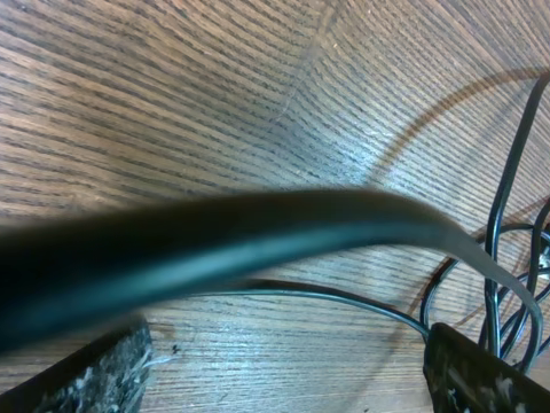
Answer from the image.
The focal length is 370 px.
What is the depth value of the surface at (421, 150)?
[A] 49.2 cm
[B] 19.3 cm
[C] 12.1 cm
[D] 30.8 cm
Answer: [C] 12.1 cm
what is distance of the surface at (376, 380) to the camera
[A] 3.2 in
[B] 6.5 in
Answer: [B] 6.5 in
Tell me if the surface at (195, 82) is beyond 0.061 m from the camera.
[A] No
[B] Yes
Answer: [B] Yes
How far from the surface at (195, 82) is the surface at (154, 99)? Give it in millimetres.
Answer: 9 mm
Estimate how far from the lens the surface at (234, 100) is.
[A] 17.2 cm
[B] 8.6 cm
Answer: [B] 8.6 cm
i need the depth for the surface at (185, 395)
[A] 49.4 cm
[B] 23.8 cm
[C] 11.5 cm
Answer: [C] 11.5 cm
